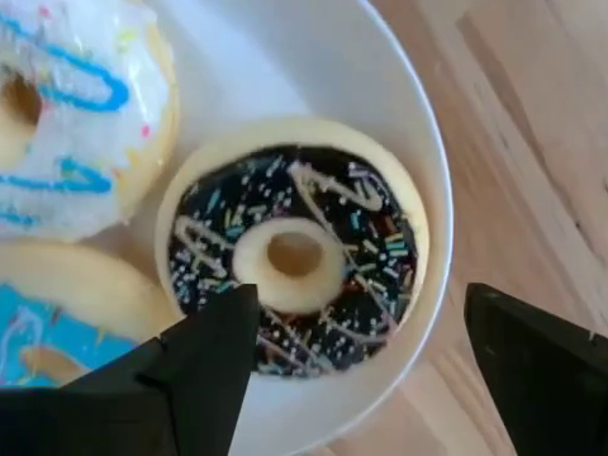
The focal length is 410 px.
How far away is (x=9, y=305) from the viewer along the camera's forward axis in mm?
120

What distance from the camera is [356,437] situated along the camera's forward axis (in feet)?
0.559

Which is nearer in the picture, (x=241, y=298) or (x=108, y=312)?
(x=241, y=298)

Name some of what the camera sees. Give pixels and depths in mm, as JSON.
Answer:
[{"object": "white plate", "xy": [335, 76], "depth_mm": 114}]

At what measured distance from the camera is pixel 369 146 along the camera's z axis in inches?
4.09

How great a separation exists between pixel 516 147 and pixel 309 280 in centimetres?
7.7

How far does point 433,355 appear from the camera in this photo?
153mm

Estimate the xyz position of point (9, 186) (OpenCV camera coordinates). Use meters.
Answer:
(-0.076, -0.011, 0.111)

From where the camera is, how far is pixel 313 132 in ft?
0.338

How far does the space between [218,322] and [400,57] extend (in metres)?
0.074

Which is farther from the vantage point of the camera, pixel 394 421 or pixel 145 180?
pixel 394 421

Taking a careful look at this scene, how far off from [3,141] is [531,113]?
0.490ft

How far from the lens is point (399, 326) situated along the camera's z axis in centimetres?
11.6

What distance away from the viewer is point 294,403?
0.154 meters

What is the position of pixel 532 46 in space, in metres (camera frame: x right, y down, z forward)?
(0.067, -0.054, 0.117)

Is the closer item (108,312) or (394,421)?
(108,312)

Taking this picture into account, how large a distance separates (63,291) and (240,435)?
85 mm

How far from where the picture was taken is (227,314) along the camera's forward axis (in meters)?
0.086
